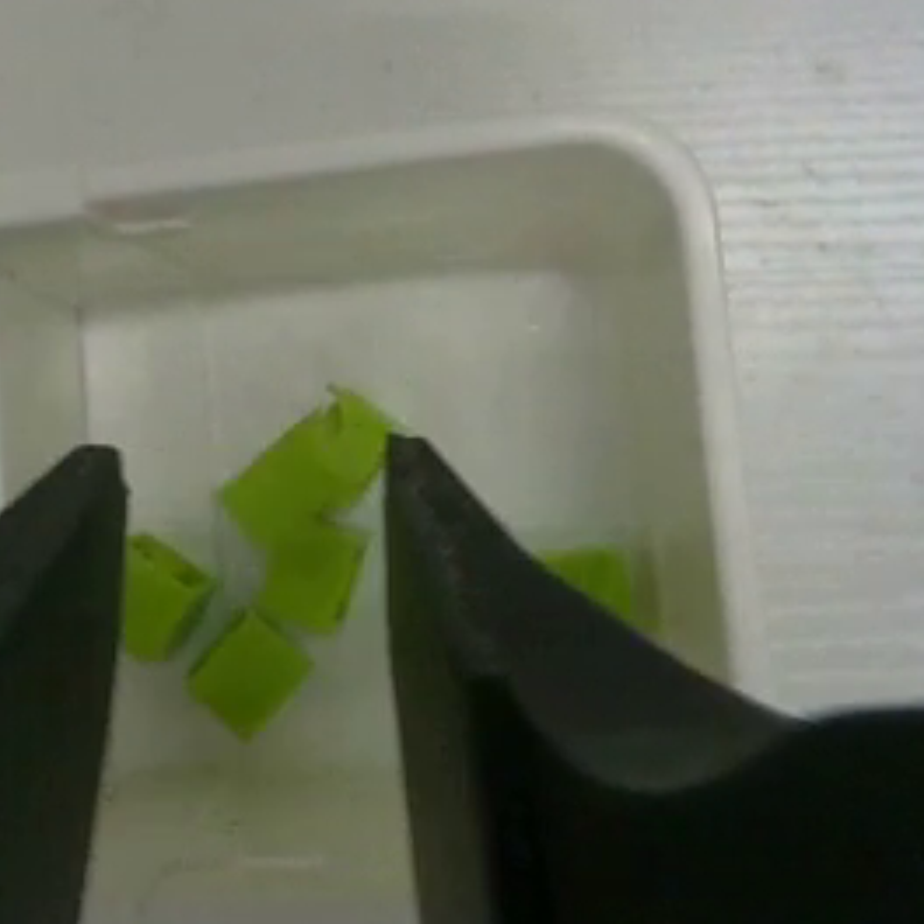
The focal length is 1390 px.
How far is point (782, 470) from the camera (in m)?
0.221
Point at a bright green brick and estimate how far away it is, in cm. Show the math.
Pixel: (250, 670)
Edge pixels: (215, 712), (280, 634)
Size in pixels = sqrt((280 - 215)**2 + (712 - 634)**2) = 102 px
Physical size ~ 1.6 cm
Depth = focal length * physical size / size in pixels = 1390 * 1.6 / 102 = 21.8 cm
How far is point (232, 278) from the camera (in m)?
0.229
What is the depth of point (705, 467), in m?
0.166
